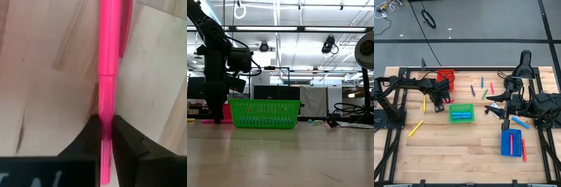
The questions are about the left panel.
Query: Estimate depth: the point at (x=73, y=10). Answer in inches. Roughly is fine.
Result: 4 in
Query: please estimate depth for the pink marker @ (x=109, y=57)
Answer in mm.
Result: 92 mm
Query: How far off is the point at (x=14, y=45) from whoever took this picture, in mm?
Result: 97 mm
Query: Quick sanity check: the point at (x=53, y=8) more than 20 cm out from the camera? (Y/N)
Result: N
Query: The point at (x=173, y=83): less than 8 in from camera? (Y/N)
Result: Y
